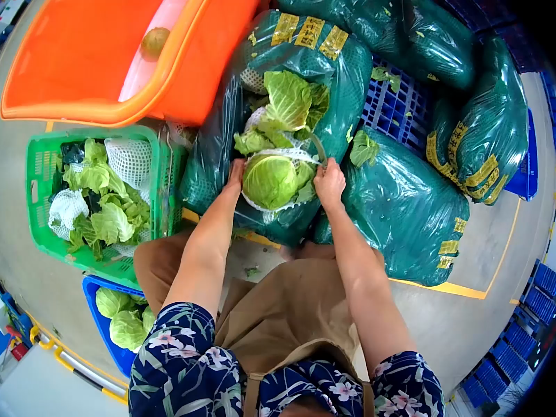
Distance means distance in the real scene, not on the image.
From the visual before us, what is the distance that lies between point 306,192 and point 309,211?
82mm

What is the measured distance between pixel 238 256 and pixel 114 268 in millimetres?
500

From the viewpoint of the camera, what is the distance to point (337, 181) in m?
0.490

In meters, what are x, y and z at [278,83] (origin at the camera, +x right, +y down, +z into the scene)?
(0.009, -0.328, 0.494)

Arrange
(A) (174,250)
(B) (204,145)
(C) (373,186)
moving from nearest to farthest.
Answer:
(A) (174,250)
(B) (204,145)
(C) (373,186)

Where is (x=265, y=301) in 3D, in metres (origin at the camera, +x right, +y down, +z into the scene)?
(-0.026, 0.222, 0.479)

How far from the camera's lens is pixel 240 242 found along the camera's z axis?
85.7 centimetres

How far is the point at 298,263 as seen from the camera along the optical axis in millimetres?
527

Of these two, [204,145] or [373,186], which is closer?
[204,145]

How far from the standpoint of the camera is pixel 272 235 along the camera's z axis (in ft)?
1.929

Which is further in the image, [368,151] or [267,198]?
[368,151]

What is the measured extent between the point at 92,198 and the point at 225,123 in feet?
1.696

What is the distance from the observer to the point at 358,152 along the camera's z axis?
1.859 ft

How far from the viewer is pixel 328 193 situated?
483mm

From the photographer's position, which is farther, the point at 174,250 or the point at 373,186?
the point at 373,186

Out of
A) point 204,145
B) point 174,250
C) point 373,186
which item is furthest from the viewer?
point 373,186

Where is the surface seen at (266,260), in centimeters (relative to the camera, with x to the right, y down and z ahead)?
(-4.9, 22.8, 91.4)

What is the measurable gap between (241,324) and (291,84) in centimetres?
59.9

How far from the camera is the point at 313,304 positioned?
458 millimetres

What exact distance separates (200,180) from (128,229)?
329 mm

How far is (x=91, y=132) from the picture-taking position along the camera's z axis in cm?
41.8

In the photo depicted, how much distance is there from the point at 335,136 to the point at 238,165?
0.269 m

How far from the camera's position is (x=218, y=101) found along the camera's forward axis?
1.604 ft
